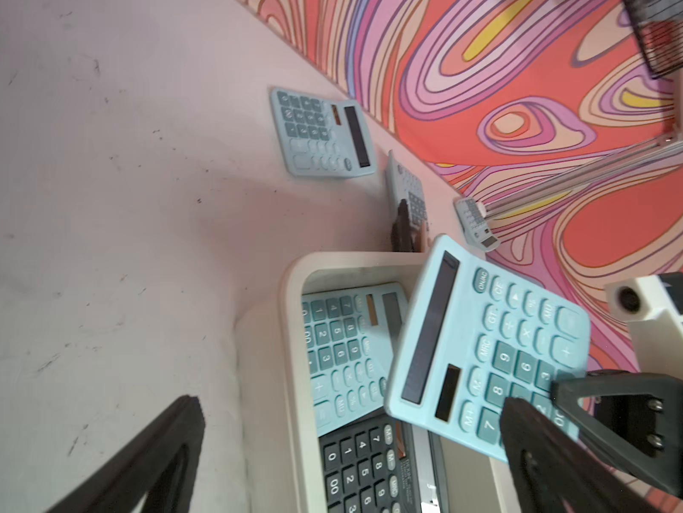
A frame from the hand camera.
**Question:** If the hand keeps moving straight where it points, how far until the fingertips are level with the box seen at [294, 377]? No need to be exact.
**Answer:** 5cm

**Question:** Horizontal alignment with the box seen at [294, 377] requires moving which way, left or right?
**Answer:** Left

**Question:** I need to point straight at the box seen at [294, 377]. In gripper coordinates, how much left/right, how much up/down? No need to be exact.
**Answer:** Left by 4cm, down by 5cm

